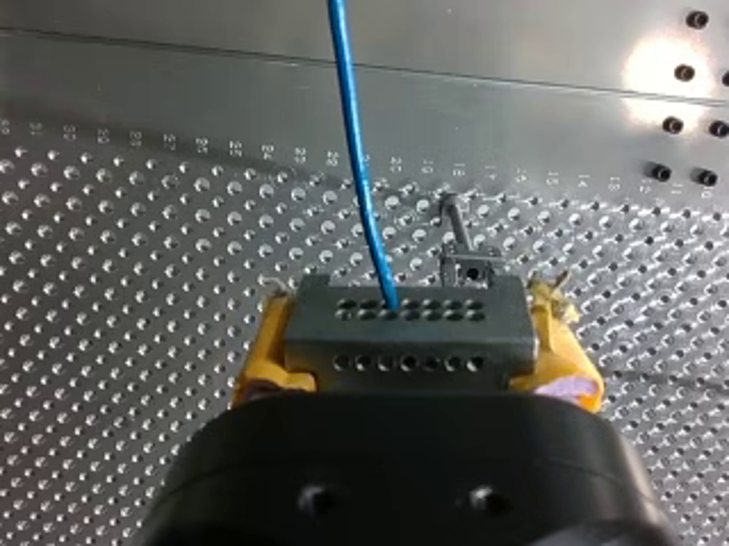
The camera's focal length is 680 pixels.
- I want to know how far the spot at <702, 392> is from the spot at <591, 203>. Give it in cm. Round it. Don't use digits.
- seventeen centimetres
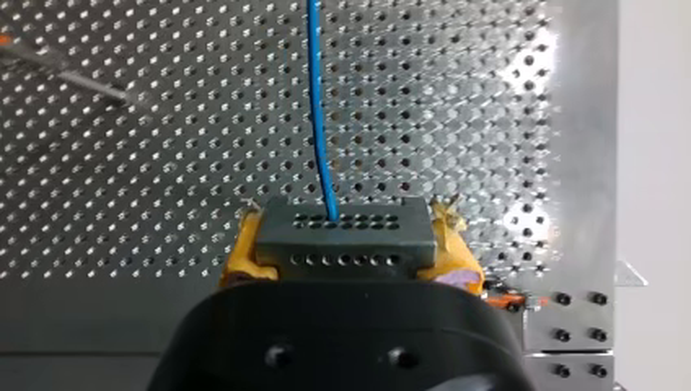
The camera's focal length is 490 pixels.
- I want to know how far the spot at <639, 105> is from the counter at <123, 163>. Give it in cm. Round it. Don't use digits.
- forty-four centimetres
